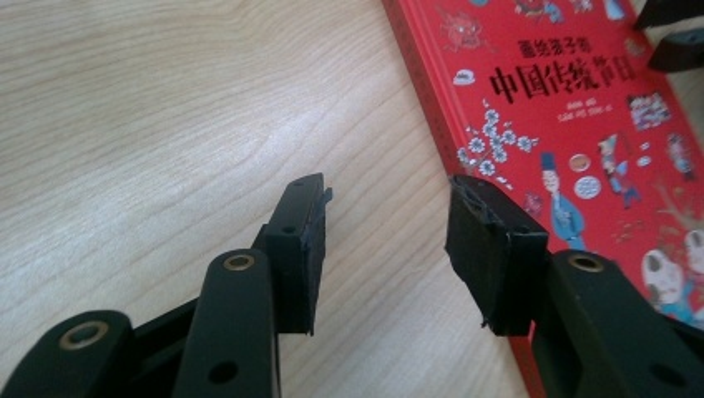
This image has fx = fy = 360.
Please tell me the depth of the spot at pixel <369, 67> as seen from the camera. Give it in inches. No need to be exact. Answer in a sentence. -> From where the picture was taken, the spot at pixel <369, 67> is about 6 inches away.
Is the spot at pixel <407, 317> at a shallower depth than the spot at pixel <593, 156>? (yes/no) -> Yes
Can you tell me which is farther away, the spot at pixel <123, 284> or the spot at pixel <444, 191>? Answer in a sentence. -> Of the spot at pixel <123, 284> and the spot at pixel <444, 191>, the one farther from the camera is the spot at pixel <444, 191>.
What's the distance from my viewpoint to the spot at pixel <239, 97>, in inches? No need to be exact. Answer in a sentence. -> The camera sees the spot at pixel <239, 97> at a depth of 5 inches.
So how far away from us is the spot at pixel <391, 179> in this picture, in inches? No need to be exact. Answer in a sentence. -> The spot at pixel <391, 179> has a depth from the camera of 6 inches.
